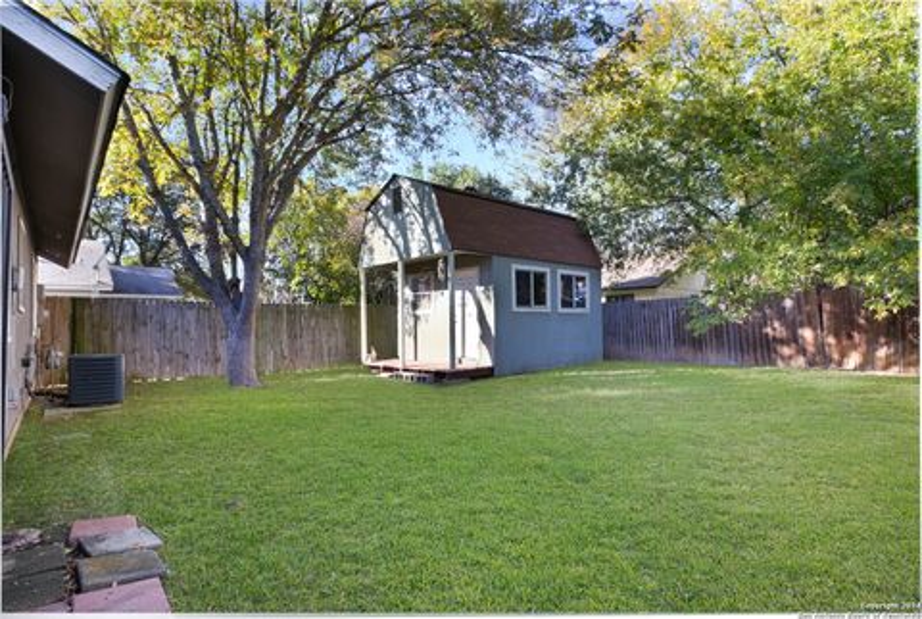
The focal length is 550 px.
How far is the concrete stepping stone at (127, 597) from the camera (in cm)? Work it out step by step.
Endpoints: (72, 598), (167, 598)
Physical size ≈ 31.9 cm
Size in the image = 167 - 72 = 95 px
Depth = focal length · physical size / size in the image = 550 · 31.9 / 95 = 184.7 cm
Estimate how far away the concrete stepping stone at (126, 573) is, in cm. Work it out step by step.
Endpoints: (76, 577), (163, 561)
Physical size ≈ 33.1 cm
Size in the image = √((163 - 76)² + (577 - 561)²) = 88 px
Depth = focal length · physical size / size in the image = 550 · 33.1 / 88 = 206.9 cm
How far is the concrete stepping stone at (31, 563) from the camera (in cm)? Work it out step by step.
Endpoints: (2, 567), (66, 554)
Physical size ≈ 24.9 cm
Size in the image = √((66 - 2)² + (567 - 554)²) = 65 px
Depth = focal length · physical size / size in the image = 550 · 24.9 / 65 = 210.7 cm
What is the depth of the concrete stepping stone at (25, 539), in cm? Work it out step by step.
Endpoints: (2, 543), (42, 536)
Physical size ≈ 17.1 cm
Size in the image = √((42 - 2)² + (543 - 536)²) = 41 px
Depth = focal length · physical size / size in the image = 550 · 17.1 / 41 = 229.4 cm
